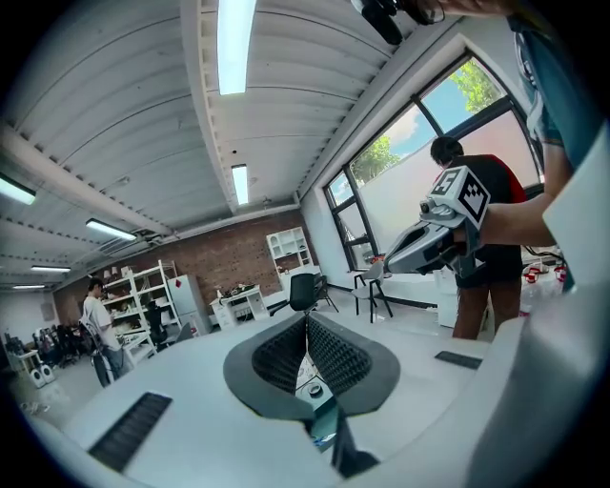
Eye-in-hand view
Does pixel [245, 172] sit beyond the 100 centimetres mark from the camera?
Yes.

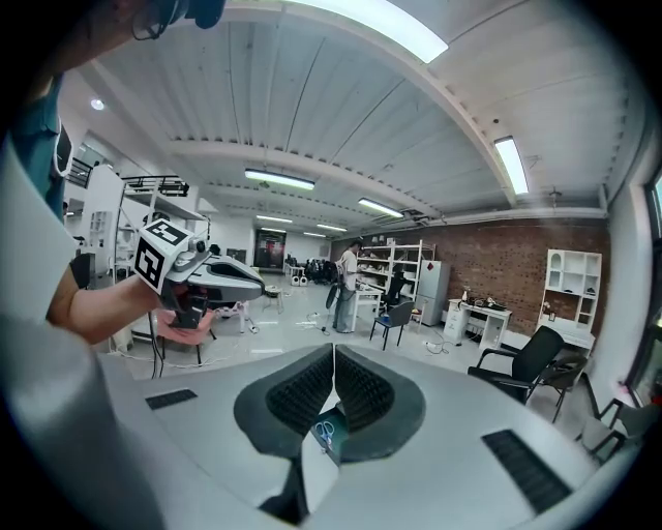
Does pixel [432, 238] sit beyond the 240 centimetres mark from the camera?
Yes.

